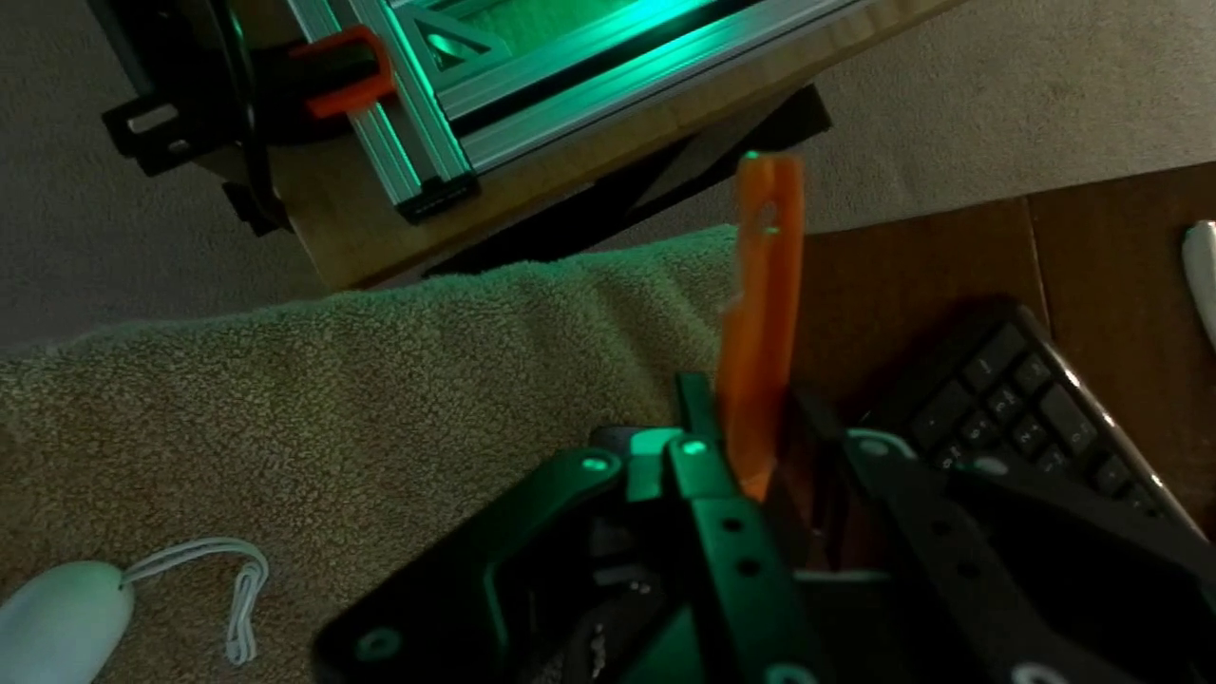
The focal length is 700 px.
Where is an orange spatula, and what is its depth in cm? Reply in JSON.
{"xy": [768, 256], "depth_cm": 15.3}
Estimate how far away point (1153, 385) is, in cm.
35.5
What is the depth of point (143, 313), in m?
1.000
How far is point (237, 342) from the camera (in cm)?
28.5
